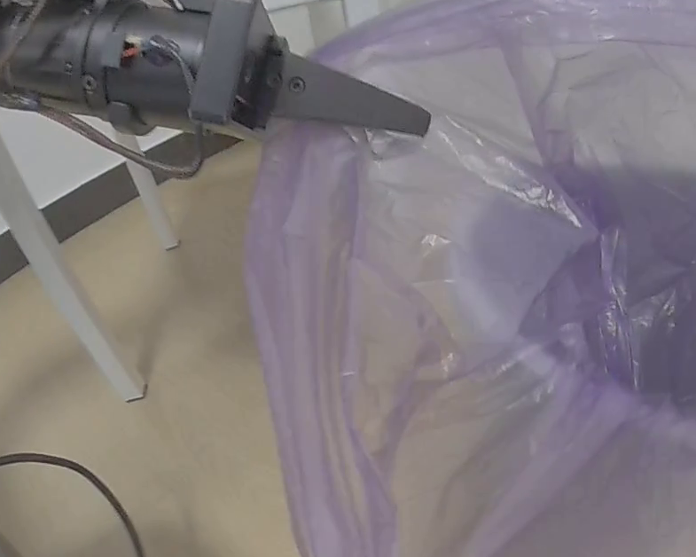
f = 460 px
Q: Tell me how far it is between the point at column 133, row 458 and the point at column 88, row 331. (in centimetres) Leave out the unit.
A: 14.5
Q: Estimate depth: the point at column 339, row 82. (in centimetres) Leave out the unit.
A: 19.9
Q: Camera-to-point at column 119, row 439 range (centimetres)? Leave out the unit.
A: 46.3
